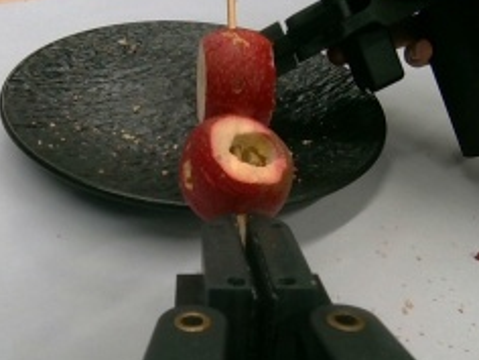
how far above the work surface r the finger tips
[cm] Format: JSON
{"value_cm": 5.4}
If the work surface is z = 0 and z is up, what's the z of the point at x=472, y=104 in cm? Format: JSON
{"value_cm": 3.8}
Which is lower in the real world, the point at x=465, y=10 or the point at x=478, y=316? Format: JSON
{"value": "point at x=478, y=316"}
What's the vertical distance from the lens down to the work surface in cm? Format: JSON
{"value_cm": 13.7}
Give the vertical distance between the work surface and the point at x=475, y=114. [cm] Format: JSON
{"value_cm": 3.3}
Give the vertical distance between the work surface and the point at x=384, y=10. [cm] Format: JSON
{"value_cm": 8.1}
